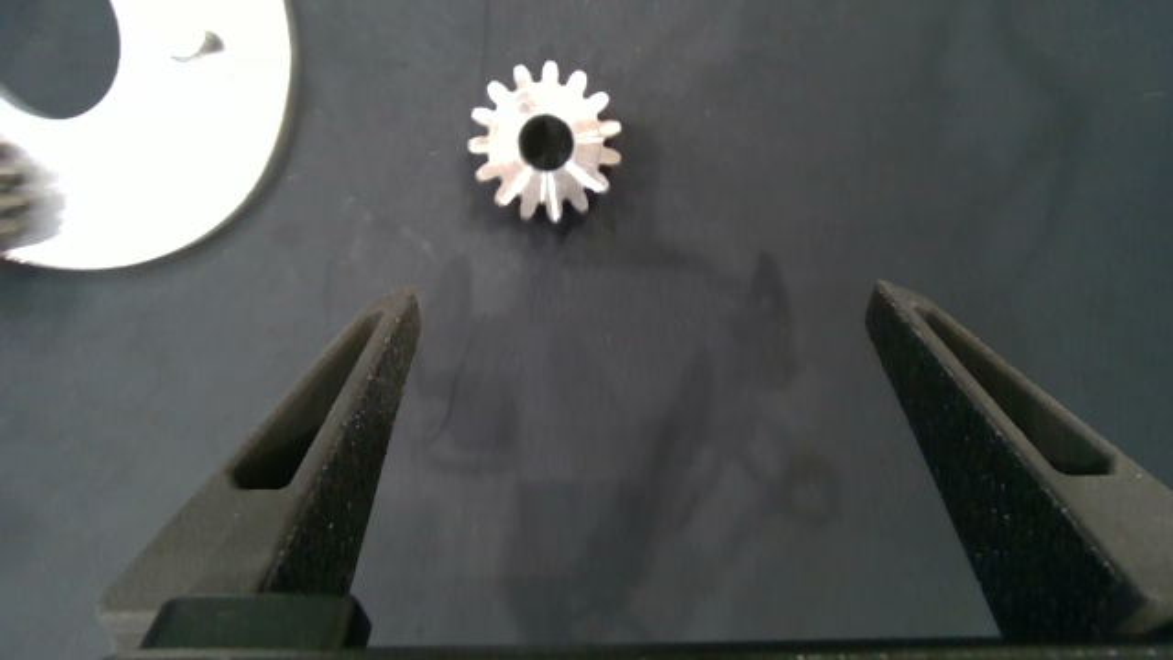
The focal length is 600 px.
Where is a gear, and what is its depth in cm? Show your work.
Location: (543, 147)
Edges: (545, 65), (545, 209)
Size in the image = 209 - 65 = 144 px
True size ≈ 3.9 cm
Depth = focal length × true size / size in the image = 600 × 3.9 / 144 = 16.2 cm
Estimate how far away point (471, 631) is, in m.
0.240
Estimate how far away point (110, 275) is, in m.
0.196
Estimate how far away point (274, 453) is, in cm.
8.4
